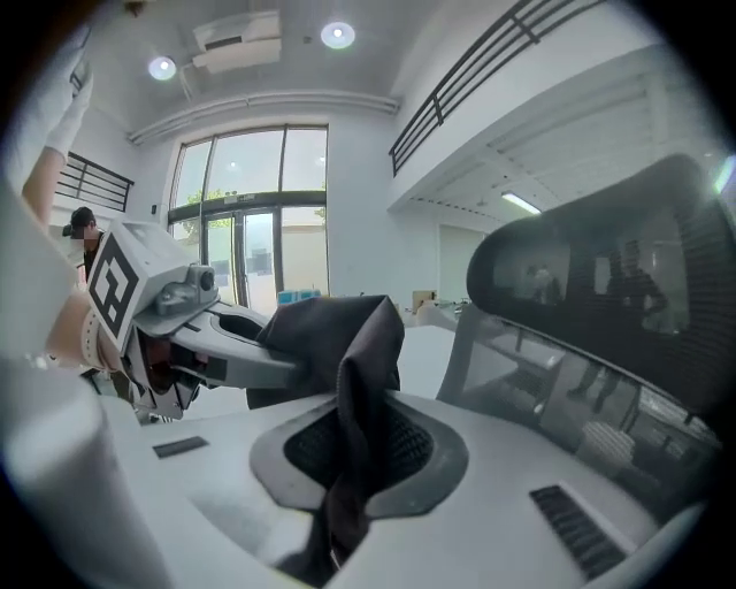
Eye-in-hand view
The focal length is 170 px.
The point at x=429, y=376 appears at a camera distance of 0.53 metres.
Looking at the point at x=368, y=152 and the point at x=468, y=249, the one further back is the point at x=468, y=249.
Of the point at x=386, y=226 and the point at x=477, y=283, nearest the camera position is the point at x=477, y=283.
From the look of it, the point at x=320, y=142 is 2.71 metres from the camera.
From the lens, the point at x=305, y=154 is about 2.70 metres away.
